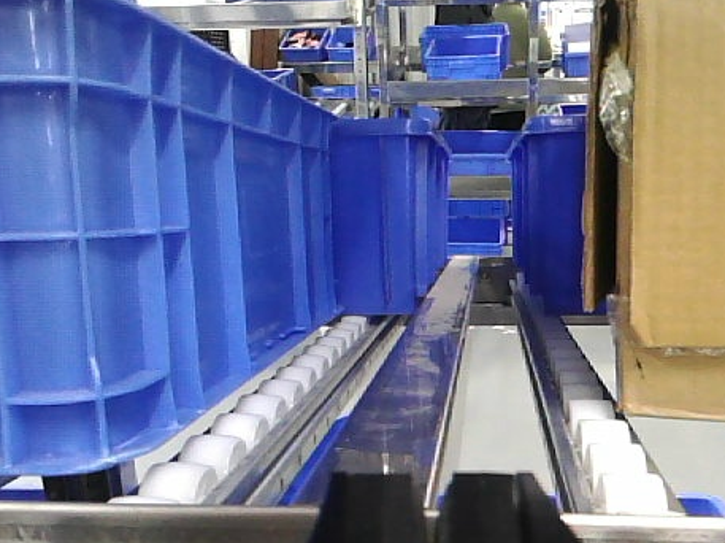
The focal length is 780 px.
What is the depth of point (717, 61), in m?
0.337
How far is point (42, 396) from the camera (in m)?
0.264
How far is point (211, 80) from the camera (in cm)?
35.8
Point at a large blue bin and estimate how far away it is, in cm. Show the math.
Pixel: (391, 192)
Opposite edges: (389, 119), (389, 311)
Span in pixels = 311 - 119 = 192 px
Physical span ~ 16.6 cm
Distance from the camera = focal length * physical span / span in pixels = 780 * 16.6 / 192 = 67.4 cm
